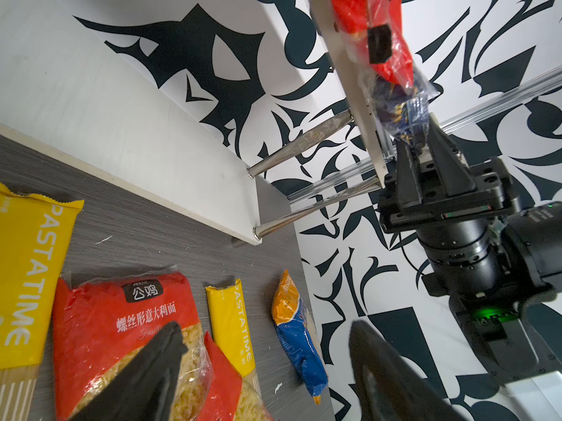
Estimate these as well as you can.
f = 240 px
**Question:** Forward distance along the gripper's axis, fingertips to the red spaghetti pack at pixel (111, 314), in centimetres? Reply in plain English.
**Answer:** The along-axis distance from the fingertips to the red spaghetti pack at pixel (111, 314) works out to 11 cm.

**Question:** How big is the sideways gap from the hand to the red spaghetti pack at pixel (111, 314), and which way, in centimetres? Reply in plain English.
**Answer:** Compared with the fingertips, the red spaghetti pack at pixel (111, 314) sits off to the side by 16 cm to the left.

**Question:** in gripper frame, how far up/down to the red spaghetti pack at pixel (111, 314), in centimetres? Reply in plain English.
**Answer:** The TCP, moving up or down in the tool frame to center on the red spaghetti pack at pixel (111, 314), needs to go 12 cm down.

